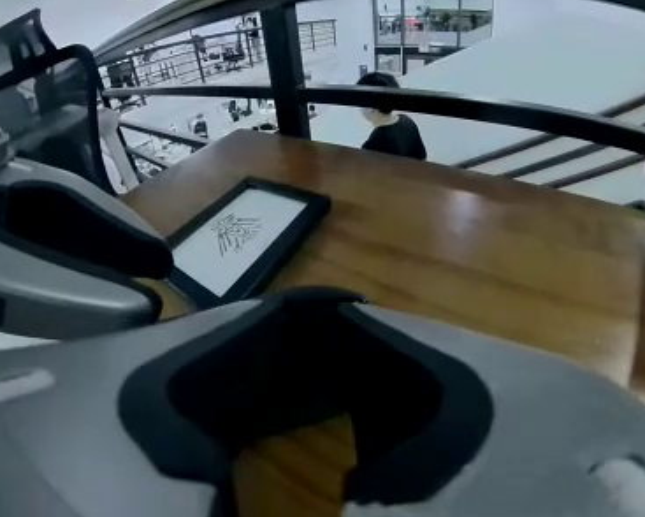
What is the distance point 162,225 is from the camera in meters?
0.270

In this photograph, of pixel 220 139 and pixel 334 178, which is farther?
pixel 220 139

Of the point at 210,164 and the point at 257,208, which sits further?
the point at 210,164

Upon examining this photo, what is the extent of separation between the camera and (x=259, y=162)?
1.129 feet

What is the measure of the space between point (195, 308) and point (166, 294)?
3.7cm

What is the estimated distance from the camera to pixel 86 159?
545 mm

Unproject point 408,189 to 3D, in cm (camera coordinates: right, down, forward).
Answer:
(9.4, -7.1, 27.3)

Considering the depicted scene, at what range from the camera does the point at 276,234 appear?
23.2 centimetres

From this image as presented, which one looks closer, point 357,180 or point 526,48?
point 357,180

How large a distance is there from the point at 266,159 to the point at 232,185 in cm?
7.1

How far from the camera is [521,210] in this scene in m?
0.231

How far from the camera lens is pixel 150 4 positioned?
2.401m

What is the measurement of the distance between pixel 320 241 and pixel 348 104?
275mm

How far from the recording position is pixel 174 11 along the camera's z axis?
14.10 inches

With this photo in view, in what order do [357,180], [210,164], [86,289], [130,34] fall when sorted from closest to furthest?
[86,289], [357,180], [210,164], [130,34]

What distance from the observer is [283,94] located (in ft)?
1.382

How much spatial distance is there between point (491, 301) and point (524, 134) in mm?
1778

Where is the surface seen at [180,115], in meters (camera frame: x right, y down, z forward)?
(-1.996, -1.869, 2.986)

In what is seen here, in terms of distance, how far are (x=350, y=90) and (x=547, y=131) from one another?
29.5 centimetres

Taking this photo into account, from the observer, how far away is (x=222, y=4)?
1.018 ft

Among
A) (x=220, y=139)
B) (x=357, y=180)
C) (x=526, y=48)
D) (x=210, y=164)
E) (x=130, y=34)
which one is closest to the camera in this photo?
(x=357, y=180)

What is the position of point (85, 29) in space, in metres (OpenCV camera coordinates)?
(-3.396, -2.891, 1.946)

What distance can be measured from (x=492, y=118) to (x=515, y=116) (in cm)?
3.1
